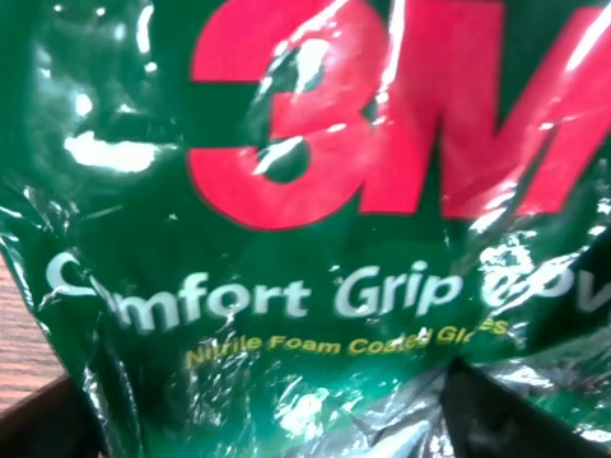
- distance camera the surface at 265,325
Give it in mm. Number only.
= 78
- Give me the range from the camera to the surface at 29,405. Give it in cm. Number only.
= 6.5
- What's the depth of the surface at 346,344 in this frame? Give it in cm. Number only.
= 8.3
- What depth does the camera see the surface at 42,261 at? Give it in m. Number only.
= 0.067
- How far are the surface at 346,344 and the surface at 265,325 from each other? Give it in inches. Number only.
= 0.7
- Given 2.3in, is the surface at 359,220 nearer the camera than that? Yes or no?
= No.
